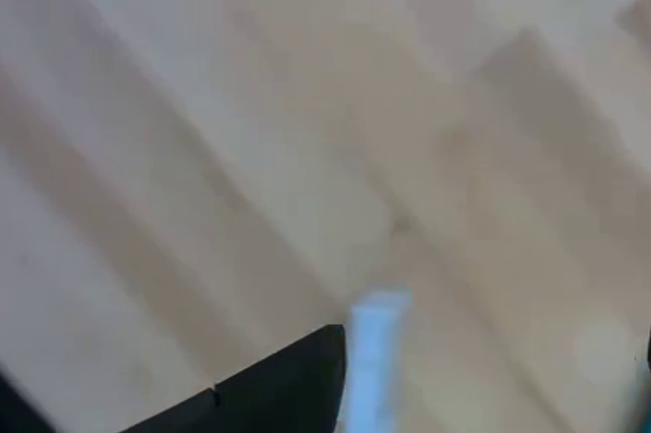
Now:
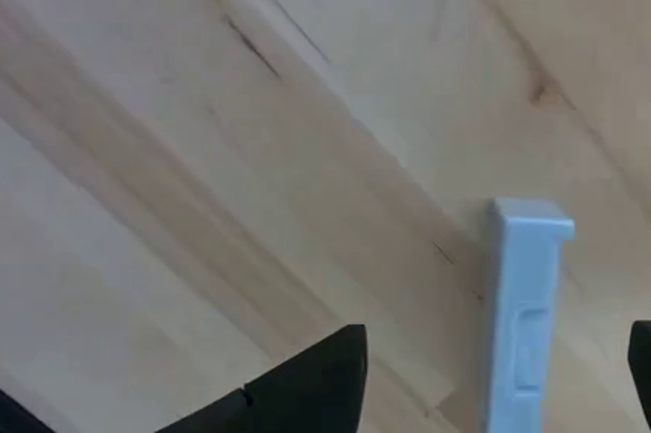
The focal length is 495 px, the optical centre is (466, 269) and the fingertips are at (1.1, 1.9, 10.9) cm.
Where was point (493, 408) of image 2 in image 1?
[350, 412]
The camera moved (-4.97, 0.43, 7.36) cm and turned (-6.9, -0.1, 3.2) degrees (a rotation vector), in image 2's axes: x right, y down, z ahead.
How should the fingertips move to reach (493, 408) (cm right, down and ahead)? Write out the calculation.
Match in image 1: (350, 412)
Lens distortion: small
With the camera's turn undone = (350, 412) rotated by (6.9, 0.1, -3.2) degrees = (360, 355)
Disparity in x = 360 - 493 = -133 px
Pixels from centre = 360 - 466 = -106 px
Depth = (focal length * move right - pixels from centre * move ahead) / disparity = (495 * (-4.97) - (-106) * 7.36) / (-133) = (-2460.15 - (-780.16)) / (-133) = -1679.99 / (-133) = 12.6 cm
Right of the camera = (x - centre x) * depth / focal length = (493 - 466) * 12.6 / 495 = 0.7 cm
Down from the camera = (y - centre y) * depth / focal length = (408 - 269) * 12.6 / 495 = 3.5 cm
Offset = (right, down, depth) - fingertips = (0.7, 3.5, 12.6) - (1.1, 1.9, 10.9) = (-0.4, 1.6, 1.7) cm
If I closed now, would that point be between the fingertips? no
